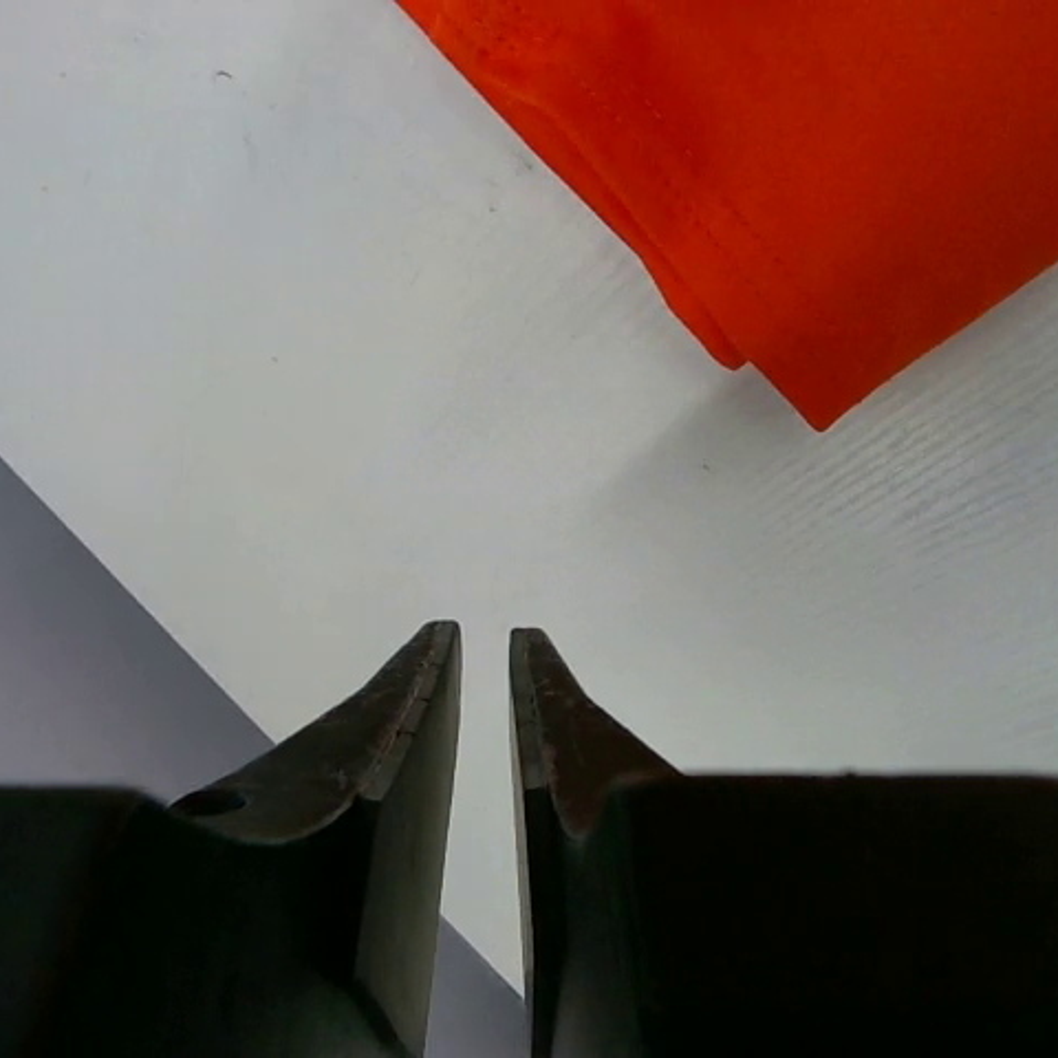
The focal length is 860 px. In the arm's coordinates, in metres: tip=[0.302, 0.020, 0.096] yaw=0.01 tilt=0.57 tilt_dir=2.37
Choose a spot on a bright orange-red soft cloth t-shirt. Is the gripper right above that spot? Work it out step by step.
Bright orange-red soft cloth t-shirt: pixel (836, 177)
Spot straight below the gripper: (638, 457)
Error right in the picture ≈ 0.038 m
Error up in the picture ≈ 0.068 m
Picture right, in the arm's axes = (cos(yaw), sin(yaw)) = (cos(0.01), sin(0.01)) = (1.000, 0.010)
Picture up, in the arm's axes = (-sin(yaw), cos(yaw)) = (-0.010, 1.000)
Move = error right · picture right + error up · picture up = 0.038 · (1.000, 0.010) + 0.068 · (-0.010, 1.000) = (0.037, 0.068) m
Goal = tip + move = (0.302, 0.020) + (0.037, 0.068) = (0.339, 0.088) m
Length of the move = √(0.037² + 0.068²) = 0.077 m
Lined up (within 0.02 m)? 0.077 ≥ 0.02, so no
